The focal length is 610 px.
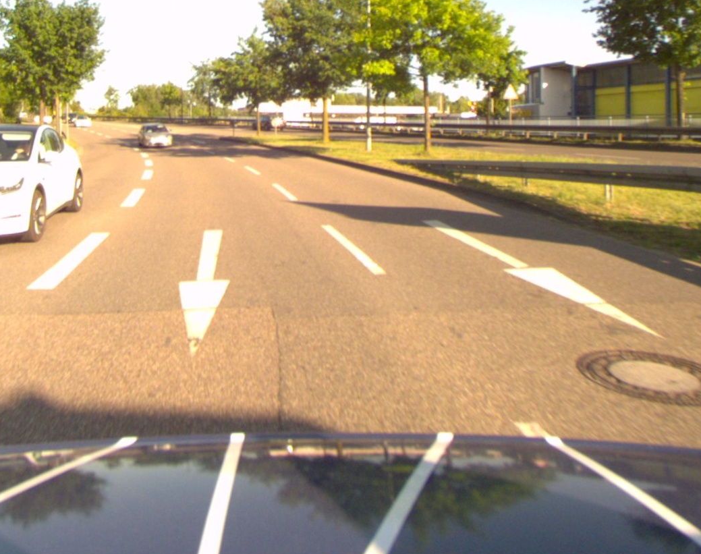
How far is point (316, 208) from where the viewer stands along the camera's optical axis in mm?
11717

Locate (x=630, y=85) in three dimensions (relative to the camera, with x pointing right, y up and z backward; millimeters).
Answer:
(19239, 13579, -45262)

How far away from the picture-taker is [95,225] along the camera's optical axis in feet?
32.5

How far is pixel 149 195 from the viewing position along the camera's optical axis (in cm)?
1381

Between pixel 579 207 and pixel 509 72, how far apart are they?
26.4m

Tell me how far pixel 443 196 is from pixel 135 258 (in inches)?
289

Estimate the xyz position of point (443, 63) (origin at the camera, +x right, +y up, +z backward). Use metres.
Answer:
(2.96, 6.80, -19.55)

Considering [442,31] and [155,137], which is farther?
[155,137]

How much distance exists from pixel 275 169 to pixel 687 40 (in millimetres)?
16219

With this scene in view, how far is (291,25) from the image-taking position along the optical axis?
26.3 metres

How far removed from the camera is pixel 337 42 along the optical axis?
30760 millimetres

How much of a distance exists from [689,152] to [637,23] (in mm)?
5710

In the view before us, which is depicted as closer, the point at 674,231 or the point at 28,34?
the point at 674,231

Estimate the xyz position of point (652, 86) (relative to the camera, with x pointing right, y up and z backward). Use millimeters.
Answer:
(19874, 12958, -43629)

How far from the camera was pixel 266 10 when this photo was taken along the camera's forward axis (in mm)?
27268

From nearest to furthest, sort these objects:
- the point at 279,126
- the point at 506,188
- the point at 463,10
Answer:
the point at 506,188
the point at 463,10
the point at 279,126

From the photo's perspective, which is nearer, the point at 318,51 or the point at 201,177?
the point at 201,177

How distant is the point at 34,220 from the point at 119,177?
1113cm

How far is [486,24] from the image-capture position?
62.2 ft

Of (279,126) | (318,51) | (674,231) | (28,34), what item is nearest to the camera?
(674,231)

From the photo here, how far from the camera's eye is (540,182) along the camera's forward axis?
36.9ft

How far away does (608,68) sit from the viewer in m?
46.0

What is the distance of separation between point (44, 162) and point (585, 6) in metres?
23.6
